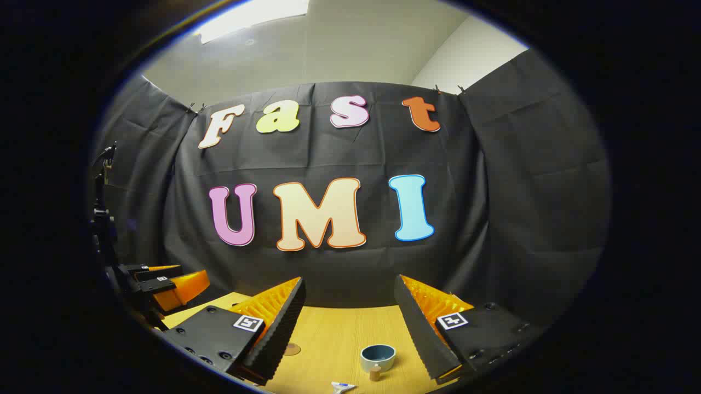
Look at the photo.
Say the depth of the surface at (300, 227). About 29 inches.
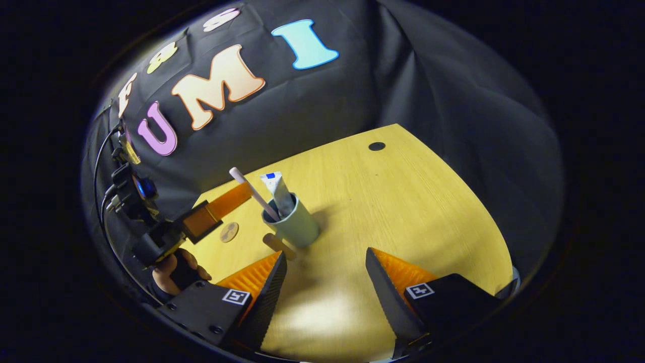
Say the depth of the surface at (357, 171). About 17 inches.
